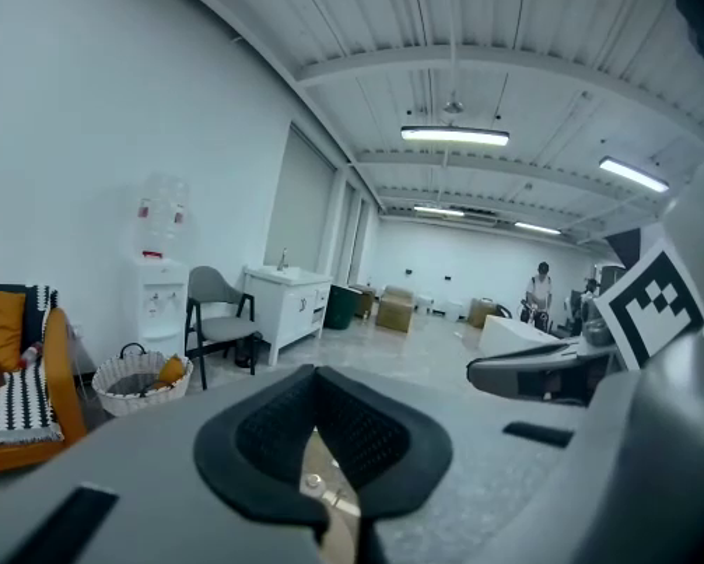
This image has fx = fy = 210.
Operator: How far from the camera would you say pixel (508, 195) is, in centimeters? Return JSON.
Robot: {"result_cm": 374.1}
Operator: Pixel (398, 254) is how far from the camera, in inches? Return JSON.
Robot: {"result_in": 215.3}
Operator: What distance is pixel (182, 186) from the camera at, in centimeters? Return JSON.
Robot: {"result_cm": 84.4}
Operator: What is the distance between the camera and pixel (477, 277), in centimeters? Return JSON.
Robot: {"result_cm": 506.4}
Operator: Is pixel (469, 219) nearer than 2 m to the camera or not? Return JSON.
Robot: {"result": false}
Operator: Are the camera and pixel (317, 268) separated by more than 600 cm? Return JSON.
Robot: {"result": false}
